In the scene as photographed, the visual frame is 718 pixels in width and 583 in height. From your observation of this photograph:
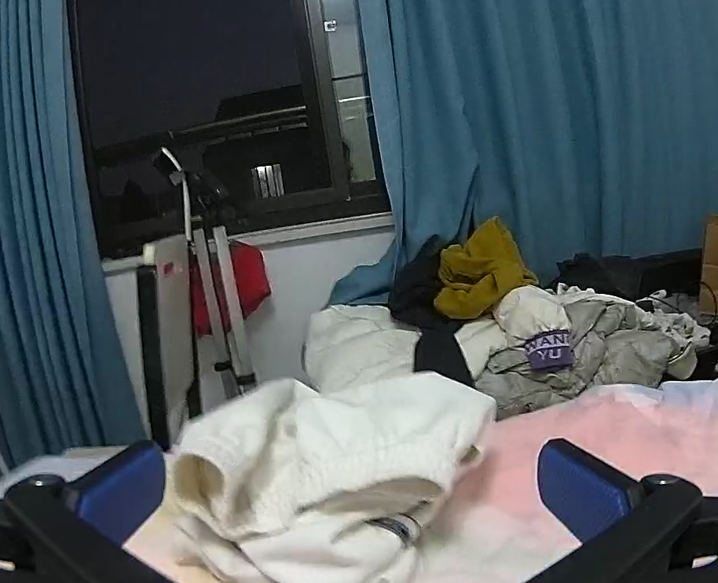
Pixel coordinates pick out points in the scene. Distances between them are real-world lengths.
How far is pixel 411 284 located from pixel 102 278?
1.041 m

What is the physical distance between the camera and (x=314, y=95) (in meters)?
1.870

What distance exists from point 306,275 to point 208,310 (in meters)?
0.367

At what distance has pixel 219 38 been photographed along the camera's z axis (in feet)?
6.033

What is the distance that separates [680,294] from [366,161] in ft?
3.661

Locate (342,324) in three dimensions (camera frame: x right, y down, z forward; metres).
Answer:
(-0.040, 0.082, 1.450)

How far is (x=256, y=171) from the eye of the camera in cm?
192.2

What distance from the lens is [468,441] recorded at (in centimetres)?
48.4

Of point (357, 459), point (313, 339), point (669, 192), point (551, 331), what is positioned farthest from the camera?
point (669, 192)

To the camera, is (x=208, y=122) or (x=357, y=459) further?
(x=208, y=122)

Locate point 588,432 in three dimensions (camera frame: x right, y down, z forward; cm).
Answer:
(27.1, 16.5, 63.7)

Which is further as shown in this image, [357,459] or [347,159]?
[347,159]

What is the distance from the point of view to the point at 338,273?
5.869 feet

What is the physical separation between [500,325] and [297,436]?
859mm

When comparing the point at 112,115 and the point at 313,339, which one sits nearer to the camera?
the point at 313,339

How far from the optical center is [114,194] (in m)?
1.888

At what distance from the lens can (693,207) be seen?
1.755m

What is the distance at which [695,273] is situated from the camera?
5.478 feet

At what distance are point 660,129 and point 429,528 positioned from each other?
1.678m

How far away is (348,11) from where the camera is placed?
181.9cm

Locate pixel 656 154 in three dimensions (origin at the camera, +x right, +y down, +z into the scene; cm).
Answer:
(98.1, -45.8, 171.6)

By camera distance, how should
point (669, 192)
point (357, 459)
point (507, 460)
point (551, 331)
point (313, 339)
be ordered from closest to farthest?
point (357, 459) → point (507, 460) → point (551, 331) → point (313, 339) → point (669, 192)

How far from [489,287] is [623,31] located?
1.055m
